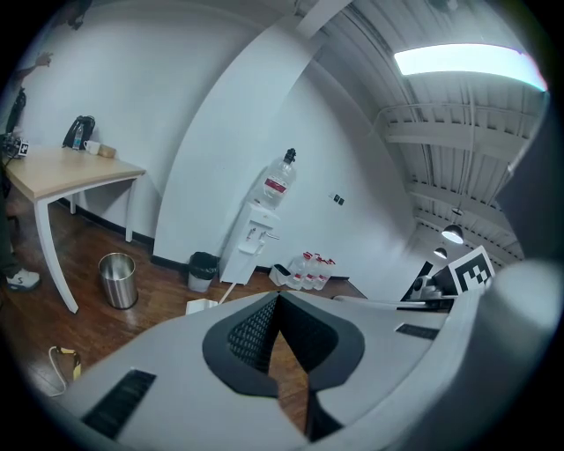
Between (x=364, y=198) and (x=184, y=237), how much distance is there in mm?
2596

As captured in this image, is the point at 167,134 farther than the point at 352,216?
No

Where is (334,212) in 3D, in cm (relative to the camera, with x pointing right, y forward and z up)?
(82.4, 189.4, 12.9)

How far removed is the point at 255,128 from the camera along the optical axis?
906 mm

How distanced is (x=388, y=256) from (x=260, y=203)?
4762 millimetres

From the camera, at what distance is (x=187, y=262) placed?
1.080 metres

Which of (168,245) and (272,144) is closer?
(168,245)

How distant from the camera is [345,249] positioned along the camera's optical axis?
2377 mm

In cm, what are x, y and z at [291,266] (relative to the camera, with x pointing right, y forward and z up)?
(17.4, 185.9, -65.4)

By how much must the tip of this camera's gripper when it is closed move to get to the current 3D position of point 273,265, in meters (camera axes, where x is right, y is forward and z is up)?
(-0.086, 1.690, -0.566)

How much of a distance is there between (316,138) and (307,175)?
1.484 feet

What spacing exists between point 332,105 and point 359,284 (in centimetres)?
439.6

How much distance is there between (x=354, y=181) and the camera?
183.9 cm

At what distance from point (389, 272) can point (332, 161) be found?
568.3cm

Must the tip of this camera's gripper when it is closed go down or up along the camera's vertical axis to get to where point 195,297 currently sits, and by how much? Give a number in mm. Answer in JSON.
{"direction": "down", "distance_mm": 595}

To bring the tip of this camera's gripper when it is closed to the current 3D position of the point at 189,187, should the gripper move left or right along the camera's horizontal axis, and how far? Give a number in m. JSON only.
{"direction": "left", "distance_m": 0.687}

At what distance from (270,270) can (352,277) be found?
2.446 m

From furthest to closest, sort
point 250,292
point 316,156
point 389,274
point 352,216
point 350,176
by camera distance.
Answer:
point 389,274
point 352,216
point 350,176
point 316,156
point 250,292

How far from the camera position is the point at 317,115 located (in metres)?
1.258

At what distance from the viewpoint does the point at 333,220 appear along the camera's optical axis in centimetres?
194.5

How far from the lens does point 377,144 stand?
1768 millimetres

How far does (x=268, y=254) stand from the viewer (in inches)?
66.89

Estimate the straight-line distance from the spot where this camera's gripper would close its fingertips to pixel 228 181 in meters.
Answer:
1.036

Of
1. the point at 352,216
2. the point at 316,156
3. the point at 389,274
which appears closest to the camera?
the point at 316,156

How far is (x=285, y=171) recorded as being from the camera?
1126 millimetres

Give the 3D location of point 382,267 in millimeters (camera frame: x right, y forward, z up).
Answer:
(3615, 3810, -1609)

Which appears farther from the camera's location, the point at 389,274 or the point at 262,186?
the point at 389,274
